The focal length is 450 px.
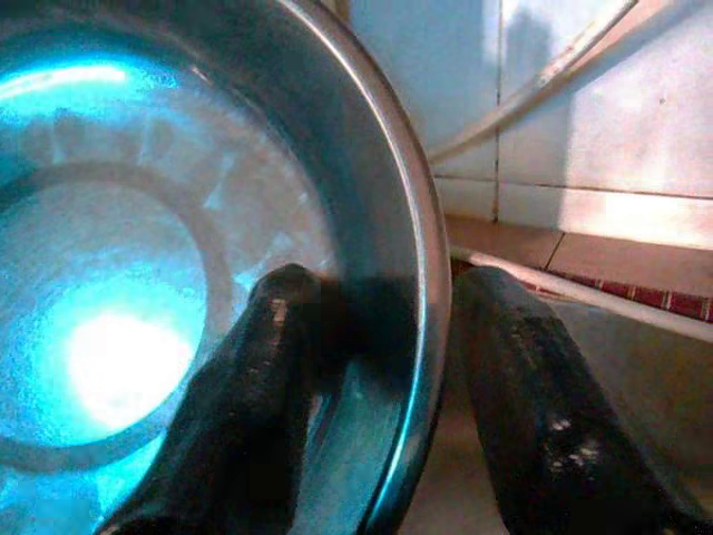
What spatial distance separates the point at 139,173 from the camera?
12.7 centimetres

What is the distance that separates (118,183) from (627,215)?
0.339 metres

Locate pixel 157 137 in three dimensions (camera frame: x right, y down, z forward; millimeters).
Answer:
(-55, -35, 126)

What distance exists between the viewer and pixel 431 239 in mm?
82

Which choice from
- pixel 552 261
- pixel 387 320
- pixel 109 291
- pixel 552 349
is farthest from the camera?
pixel 552 261

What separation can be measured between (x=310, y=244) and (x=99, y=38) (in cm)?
8.2

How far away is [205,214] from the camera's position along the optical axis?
4.84 inches

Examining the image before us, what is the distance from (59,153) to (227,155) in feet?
0.168

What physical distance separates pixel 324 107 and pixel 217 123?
36mm

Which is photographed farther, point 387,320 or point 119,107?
point 119,107

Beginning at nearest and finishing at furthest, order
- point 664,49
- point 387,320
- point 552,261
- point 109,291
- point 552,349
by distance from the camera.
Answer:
point 552,349
point 387,320
point 109,291
point 664,49
point 552,261

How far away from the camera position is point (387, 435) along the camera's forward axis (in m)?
0.084

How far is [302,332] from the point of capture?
0.250 feet

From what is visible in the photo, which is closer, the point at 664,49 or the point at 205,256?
the point at 205,256

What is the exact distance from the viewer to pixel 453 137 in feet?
1.232

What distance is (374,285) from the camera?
9.9 cm

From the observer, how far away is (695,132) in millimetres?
286

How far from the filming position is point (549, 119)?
33.0 centimetres

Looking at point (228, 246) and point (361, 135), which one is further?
point (228, 246)

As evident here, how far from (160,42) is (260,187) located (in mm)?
47

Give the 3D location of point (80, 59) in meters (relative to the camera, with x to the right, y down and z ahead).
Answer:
(-0.077, -0.058, 0.126)

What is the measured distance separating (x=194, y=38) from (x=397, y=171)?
0.226ft

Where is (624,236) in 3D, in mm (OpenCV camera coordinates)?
(206, -20, 339)
